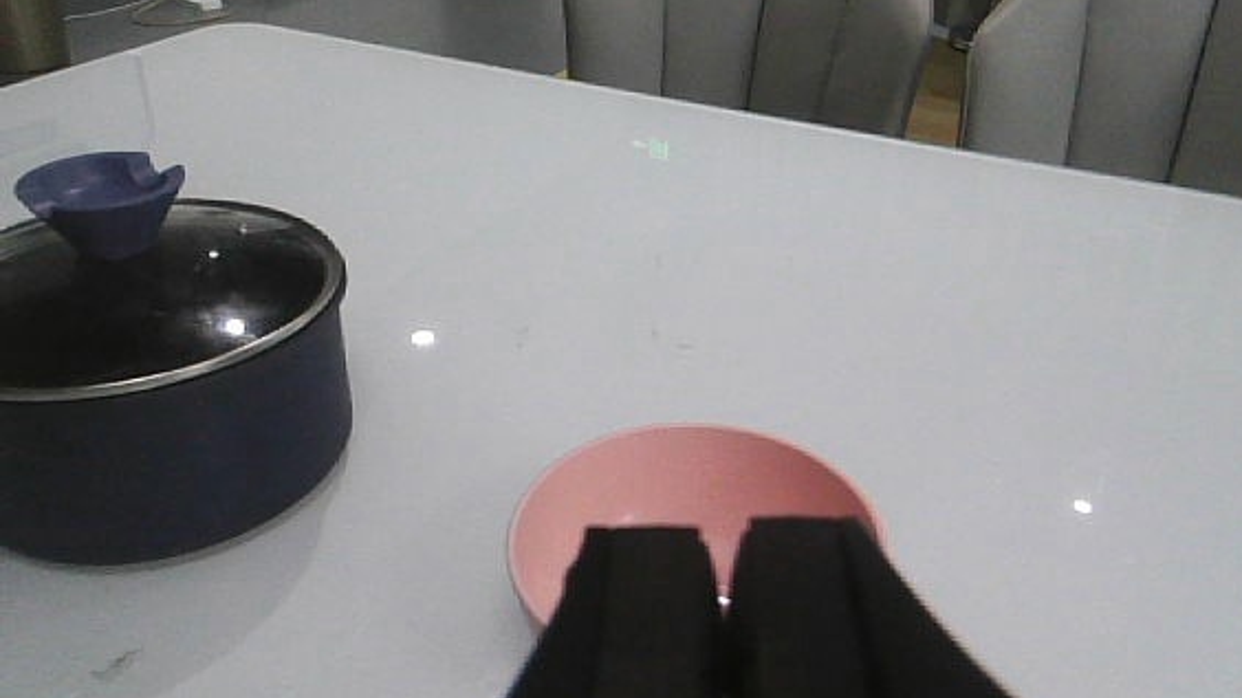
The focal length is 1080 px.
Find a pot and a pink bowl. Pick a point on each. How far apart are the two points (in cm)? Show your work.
Pot: pixel (179, 401), depth ≈ 41.1 cm
Pink bowl: pixel (712, 478), depth ≈ 43.9 cm
Gap in the image plane ≈ 20.4 cm
Depth gap = 43.9 − 41.1 = 2.8 cm
Total distance = √(gap in the image plane² + depth gap²) = √(20.4² + 2.8²) = 20.6 cm
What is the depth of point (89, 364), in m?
0.421
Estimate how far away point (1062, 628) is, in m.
0.435
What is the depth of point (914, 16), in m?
1.228
